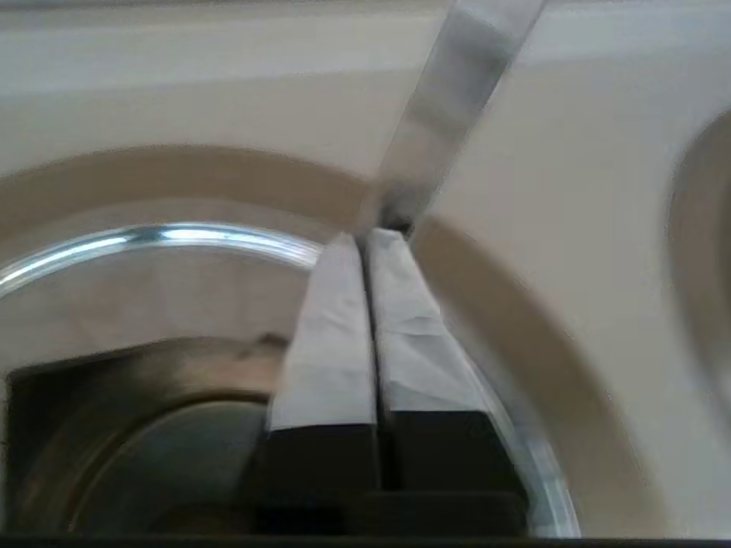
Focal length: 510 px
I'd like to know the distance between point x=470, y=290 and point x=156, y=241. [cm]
roughly 12.6 cm
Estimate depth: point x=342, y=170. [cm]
roughly 21.9 cm
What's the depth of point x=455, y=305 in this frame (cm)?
roughly 20.2 cm
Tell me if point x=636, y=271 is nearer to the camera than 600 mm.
yep
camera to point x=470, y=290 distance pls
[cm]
roughly 20.6 cm
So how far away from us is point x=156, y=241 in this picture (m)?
roughly 0.189 m
